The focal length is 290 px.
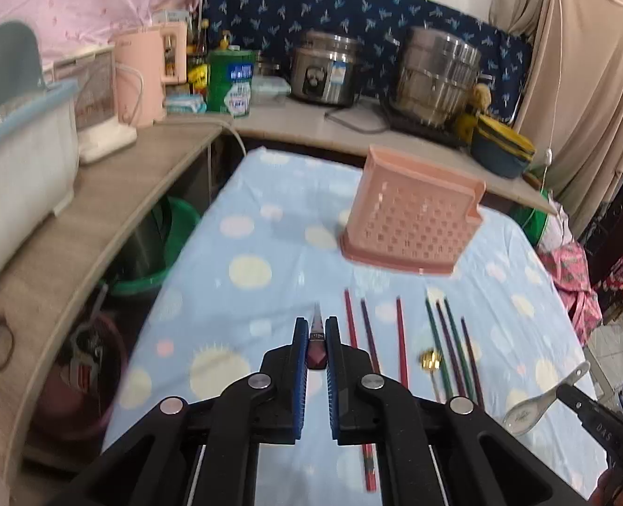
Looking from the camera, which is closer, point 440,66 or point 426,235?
point 426,235

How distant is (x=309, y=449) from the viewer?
0.213 metres

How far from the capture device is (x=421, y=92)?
73.5 centimetres

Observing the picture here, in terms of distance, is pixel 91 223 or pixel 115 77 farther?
pixel 115 77

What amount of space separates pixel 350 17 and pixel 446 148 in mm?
652

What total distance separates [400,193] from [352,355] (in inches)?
10.46

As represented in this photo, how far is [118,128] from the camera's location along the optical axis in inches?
18.04

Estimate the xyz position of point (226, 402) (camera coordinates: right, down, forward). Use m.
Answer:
(-0.022, 0.039, 0.066)

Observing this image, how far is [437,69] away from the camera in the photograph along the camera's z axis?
2.211 feet

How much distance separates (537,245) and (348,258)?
92.1 cm

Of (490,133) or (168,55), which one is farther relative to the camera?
(490,133)

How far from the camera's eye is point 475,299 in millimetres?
383

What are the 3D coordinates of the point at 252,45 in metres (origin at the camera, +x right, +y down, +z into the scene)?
(-0.258, -0.888, 0.977)

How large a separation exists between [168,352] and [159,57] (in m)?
0.609

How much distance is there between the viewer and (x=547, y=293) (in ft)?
1.405

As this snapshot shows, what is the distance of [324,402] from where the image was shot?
249 millimetres

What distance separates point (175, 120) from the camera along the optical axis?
573 mm

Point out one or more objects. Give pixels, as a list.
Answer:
- white ceramic spoon (544, 398)
